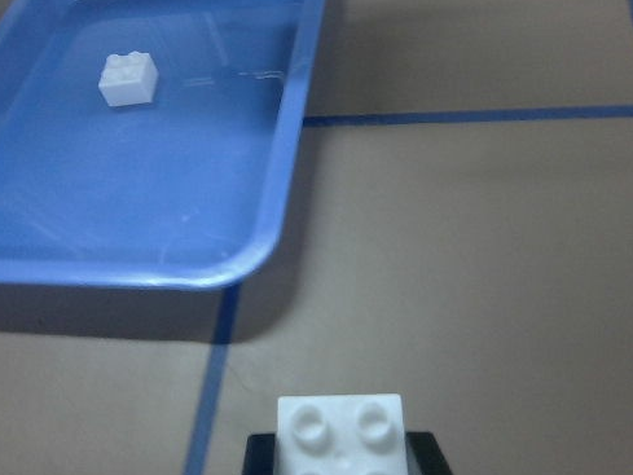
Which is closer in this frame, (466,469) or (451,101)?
(466,469)

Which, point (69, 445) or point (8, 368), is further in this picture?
point (8, 368)

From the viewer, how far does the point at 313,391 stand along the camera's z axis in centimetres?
28.4

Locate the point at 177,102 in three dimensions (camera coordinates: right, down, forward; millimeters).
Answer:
(-98, -95, 426)

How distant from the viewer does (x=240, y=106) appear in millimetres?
413

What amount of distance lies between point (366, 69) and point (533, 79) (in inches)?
4.24

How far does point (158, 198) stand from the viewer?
0.373 m

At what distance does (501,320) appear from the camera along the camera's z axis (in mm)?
291

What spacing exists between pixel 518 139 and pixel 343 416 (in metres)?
0.257

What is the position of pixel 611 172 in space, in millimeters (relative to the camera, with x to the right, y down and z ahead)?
(160, -35, 332)

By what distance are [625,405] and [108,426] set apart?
237 millimetres

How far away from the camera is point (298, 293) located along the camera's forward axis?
31.7 centimetres

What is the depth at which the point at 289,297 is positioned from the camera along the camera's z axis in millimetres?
316

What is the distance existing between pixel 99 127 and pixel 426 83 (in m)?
0.228

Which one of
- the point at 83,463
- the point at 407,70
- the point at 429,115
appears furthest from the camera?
the point at 407,70

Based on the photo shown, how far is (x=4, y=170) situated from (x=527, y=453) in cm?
37.2

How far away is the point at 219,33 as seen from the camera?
1.534 ft

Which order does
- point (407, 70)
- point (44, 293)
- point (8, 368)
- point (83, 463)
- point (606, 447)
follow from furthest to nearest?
point (407, 70) > point (44, 293) > point (8, 368) > point (83, 463) > point (606, 447)

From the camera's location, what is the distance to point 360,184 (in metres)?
0.356

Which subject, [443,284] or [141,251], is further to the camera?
[141,251]

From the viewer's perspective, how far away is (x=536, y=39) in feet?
1.332

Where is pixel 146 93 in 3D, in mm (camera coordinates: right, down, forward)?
(-120, -102, 425)

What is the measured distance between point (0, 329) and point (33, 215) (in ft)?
0.271
